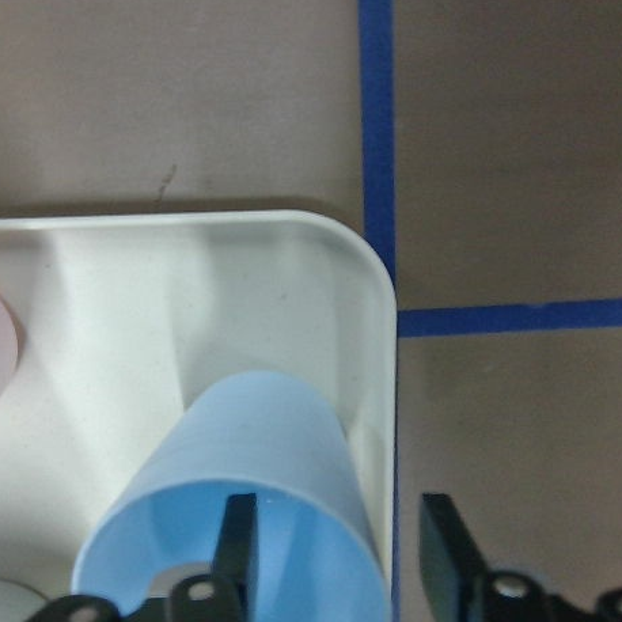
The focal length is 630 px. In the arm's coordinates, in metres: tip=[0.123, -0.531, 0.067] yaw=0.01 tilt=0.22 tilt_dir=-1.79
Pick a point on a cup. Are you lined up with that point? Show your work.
Cup: at (260, 435)
Going straight down, the gripper lands at: (342, 485)
Offset right in the picture ~ -0.023 m
Offset up in the picture ~ 0.016 m
Picture right, in the arm's axes = (cos(yaw), sin(yaw)) = (cos(0.01), sin(0.01)) = (1.000, 0.010)
Picture up, in the arm's axes = (-sin(yaw), cos(yaw)) = (-0.010, 1.000)
Move = offset right * picture right + offset up * picture up = -0.023 * (1.000, 0.010) + 0.016 * (-0.010, 1.000) = (-0.023, 0.016) m
New position = tip + move = (0.123, -0.531) + (-0.023, 0.016) = (0.100, -0.515) m
Distance to move = sqrt((-0.023)**2 + 0.016**2) = 0.028 m
Lined up (within 0.02 m)? 0.028 >= 0.02, so no
